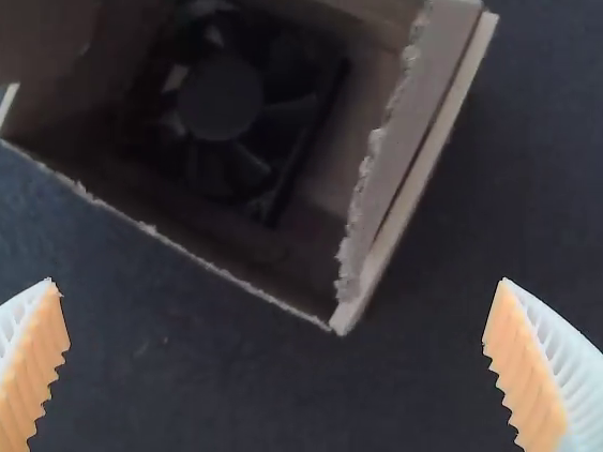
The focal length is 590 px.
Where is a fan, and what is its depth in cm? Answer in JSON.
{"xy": [229, 115], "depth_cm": 27.0}
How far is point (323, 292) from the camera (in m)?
0.276
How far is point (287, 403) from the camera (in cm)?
28.4
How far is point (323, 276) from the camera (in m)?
0.284
